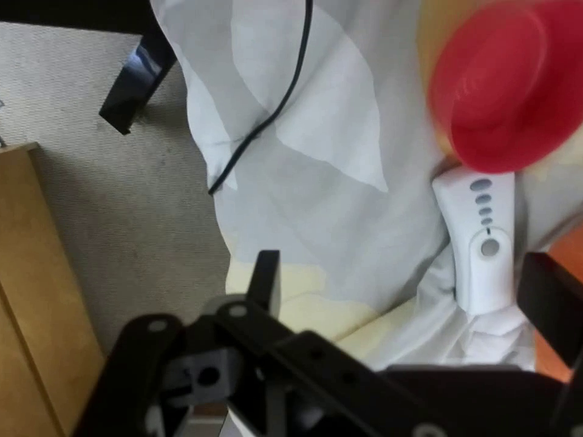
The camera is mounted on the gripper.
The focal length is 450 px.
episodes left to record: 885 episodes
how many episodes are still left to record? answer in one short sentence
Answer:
there are 885 episodes left to record.
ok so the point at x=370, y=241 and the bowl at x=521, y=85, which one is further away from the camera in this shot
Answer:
point at x=370, y=241
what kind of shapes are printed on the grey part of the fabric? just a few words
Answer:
big white leaf-like shapes
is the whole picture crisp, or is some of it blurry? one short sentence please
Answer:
some of it is blurry, like the gripper in the foreground.
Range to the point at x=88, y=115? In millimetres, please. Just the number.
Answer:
1171
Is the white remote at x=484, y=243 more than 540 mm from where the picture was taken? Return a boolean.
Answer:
false
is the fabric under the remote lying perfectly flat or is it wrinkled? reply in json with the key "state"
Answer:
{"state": "wrinkled"}
